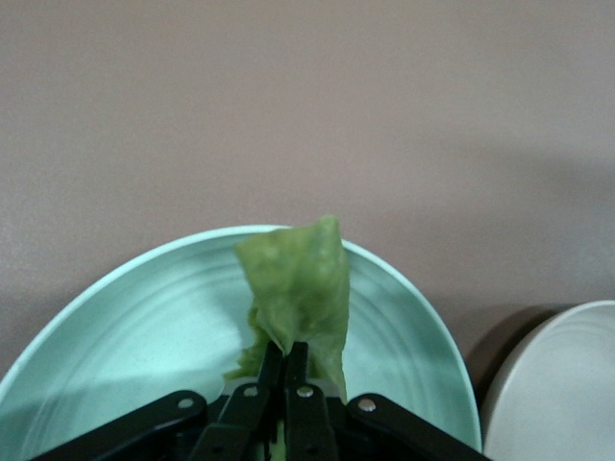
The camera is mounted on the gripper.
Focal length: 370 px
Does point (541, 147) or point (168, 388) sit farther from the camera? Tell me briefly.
That's point (541, 147).

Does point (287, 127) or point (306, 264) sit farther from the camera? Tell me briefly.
That's point (287, 127).

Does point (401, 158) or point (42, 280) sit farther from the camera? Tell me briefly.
That's point (401, 158).

